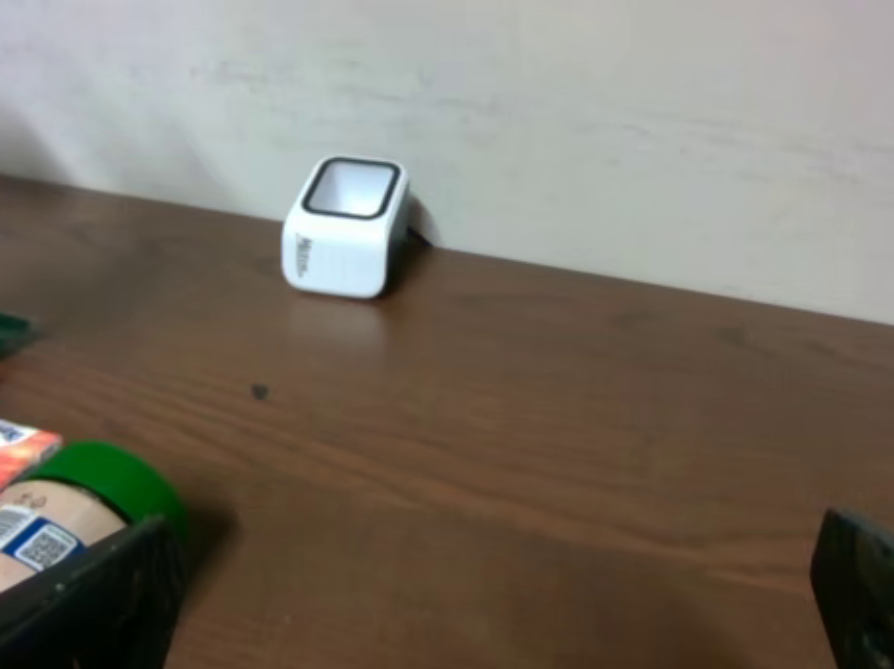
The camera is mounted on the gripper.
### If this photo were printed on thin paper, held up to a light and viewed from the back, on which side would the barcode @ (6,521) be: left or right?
Right

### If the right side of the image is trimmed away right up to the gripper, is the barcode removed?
No

